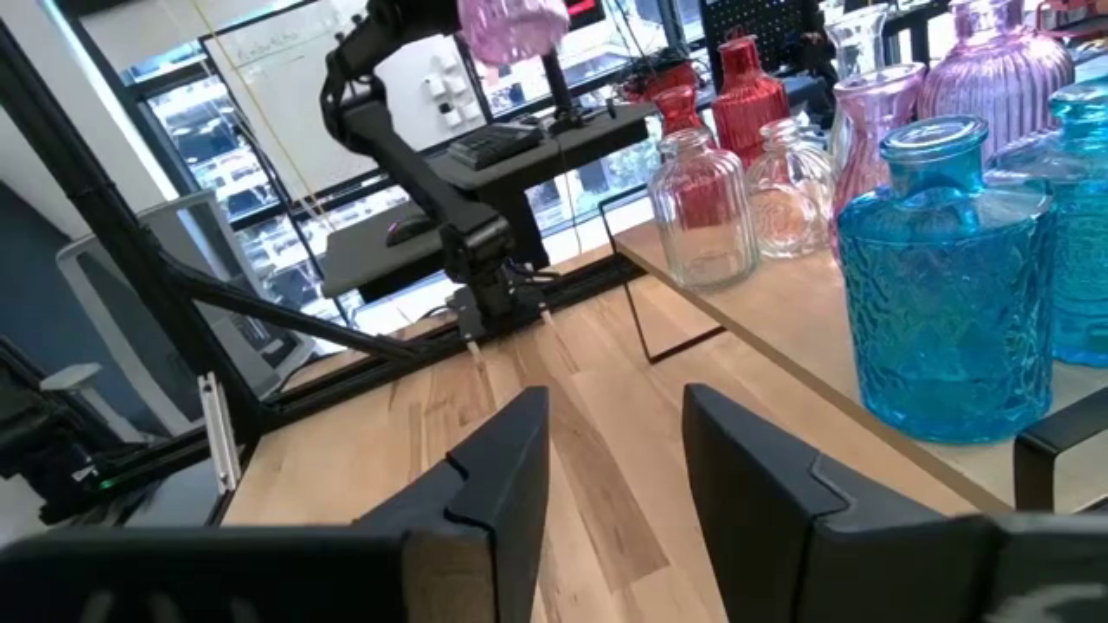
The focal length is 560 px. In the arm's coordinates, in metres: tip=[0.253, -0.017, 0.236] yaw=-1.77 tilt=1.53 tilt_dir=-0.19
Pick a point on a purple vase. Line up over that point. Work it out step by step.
Purple vase: pixel (994, 80)
Where the gripper would land: below the image
Error right in the image ≈ 0.195 m
Error up in the image ≈ 0.184 m
Image right, in the arm's axes = (cos(yaw), sin(yaw)) = (cos(-1.77), sin(-1.77)) = (-0.198, -0.980)
Image up, in the arm's axes = (-sin(yaw), cos(yaw)) = (0.980, -0.198)
Move = error right × image right + error up × image up = 0.195 × (-0.198, -0.980) + 0.184 × (0.980, -0.198) = (0.142, -0.228) m
Goal = tip + move = (0.253, -0.017) + (0.142, -0.228) = (0.395, -0.245) m
Distance to move = √(0.142² + (-0.228)²) = 0.269 m
Lined up before moving (within 0.02 m)? 0.269 ≥ 0.02, so no
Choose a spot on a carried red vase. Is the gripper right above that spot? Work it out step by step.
Carried red vase: pixel (752, 102)
Where the gripper would land: below the image
Error right in the image ≈ 0.141 m
Error up in the image ≈ 0.377 m
Image right, in the arm's axes = (cos(yaw), sin(yaw)) = (cos(-1.77), sin(-1.77)) = (-0.198, -0.980)
Image up, in the arm's axes = (-sin(yaw), cos(yaw)) = (0.980, -0.198)
Move = error right × image right + error up × image up = 0.141 × (-0.198, -0.980) + 0.377 × (0.980, -0.198) = (0.342, -0.213) m
Goal = tip + move = (0.253, -0.017) + (0.342, -0.213) = (0.595, -0.230) m
Distance to move = √(0.342² + (-0.213)²) = 0.403 m
Lined up (within 0.02 m)? 0.403 ≥ 0.02, so no
